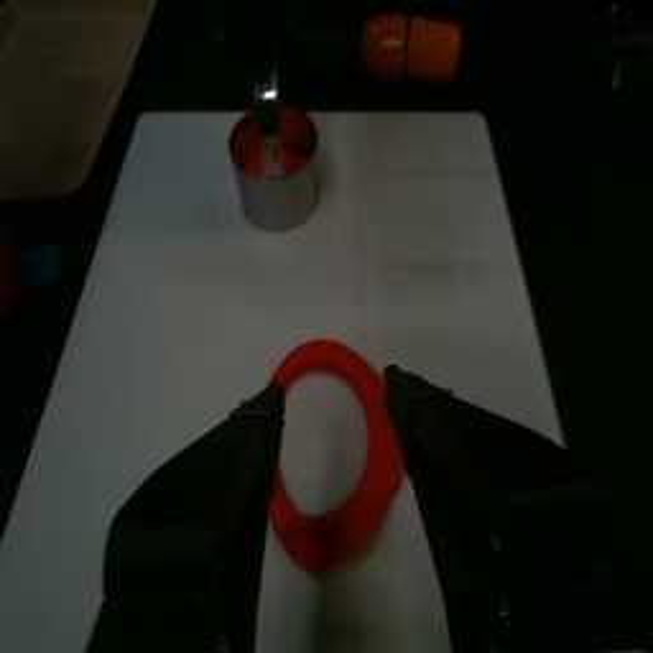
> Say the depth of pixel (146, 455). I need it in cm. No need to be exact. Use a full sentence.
The camera sees pixel (146, 455) at a depth of 20 centimetres.
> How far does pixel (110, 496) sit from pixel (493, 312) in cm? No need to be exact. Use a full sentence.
The estimated distance from pixel (110, 496) to pixel (493, 312) is 22 centimetres.
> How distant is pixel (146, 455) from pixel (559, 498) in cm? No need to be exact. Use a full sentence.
The distance of pixel (559, 498) from pixel (146, 455) is about 19 centimetres.
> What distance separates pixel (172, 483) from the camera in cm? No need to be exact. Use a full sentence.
Pixel (172, 483) lies at roughly 8 centimetres from the camera.
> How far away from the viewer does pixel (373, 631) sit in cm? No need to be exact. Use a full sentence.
Looking through the camera, pixel (373, 631) is about 17 centimetres away.
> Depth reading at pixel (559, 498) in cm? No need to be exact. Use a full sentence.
Pixel (559, 498) is at a depth of 7 centimetres.
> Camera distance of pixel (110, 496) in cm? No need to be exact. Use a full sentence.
The estimated depth of pixel (110, 496) from the camera is 19 centimetres.
